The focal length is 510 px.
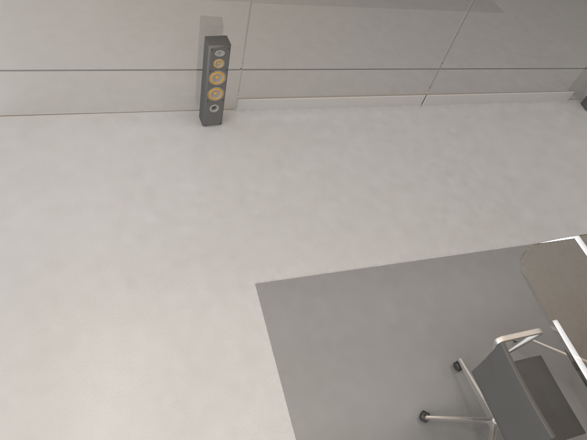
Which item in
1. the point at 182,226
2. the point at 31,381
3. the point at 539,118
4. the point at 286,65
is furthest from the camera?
the point at 539,118

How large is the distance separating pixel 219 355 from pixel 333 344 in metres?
0.66

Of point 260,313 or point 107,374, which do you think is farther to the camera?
point 260,313

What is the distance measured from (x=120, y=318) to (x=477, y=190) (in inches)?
111

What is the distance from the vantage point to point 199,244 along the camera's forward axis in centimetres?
321

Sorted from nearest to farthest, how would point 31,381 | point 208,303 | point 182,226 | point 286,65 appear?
1. point 31,381
2. point 208,303
3. point 182,226
4. point 286,65

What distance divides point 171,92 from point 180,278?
4.89 feet

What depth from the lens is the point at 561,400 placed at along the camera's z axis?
101 inches

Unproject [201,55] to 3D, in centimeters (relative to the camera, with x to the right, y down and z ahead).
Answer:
(-65, -115, 357)

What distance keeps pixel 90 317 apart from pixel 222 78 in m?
1.81

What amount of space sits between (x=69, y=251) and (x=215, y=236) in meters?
0.87

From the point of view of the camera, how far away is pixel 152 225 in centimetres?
323

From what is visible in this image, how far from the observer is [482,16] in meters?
3.96

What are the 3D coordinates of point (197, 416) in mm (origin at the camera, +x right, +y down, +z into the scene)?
(-488, 1001, 2584)

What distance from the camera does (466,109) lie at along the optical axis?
4.70 metres

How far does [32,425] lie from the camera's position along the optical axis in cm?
241

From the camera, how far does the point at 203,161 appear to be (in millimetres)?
3648

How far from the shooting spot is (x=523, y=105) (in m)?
4.93

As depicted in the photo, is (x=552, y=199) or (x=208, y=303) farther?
(x=552, y=199)

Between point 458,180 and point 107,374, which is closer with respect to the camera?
point 107,374

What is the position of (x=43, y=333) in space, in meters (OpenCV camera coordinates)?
(-1.32, 0.60, 2.68)

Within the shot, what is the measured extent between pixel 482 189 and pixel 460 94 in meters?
1.05

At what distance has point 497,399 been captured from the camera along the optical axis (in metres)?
2.38
